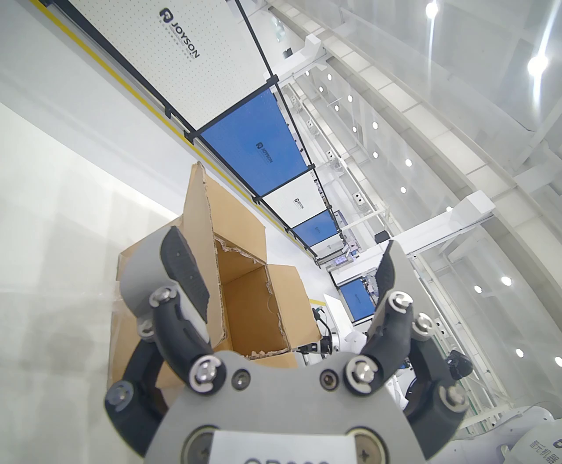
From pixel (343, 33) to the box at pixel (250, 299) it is 12.91 m.
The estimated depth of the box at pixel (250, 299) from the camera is 0.57 m.
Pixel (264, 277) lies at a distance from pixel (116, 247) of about 0.34 m.
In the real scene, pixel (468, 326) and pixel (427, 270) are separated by 2.51 m, point to point.
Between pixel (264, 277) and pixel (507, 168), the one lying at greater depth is pixel (507, 168).
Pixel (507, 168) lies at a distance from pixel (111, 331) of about 9.59 m.
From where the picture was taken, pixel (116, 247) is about 0.39 m away.
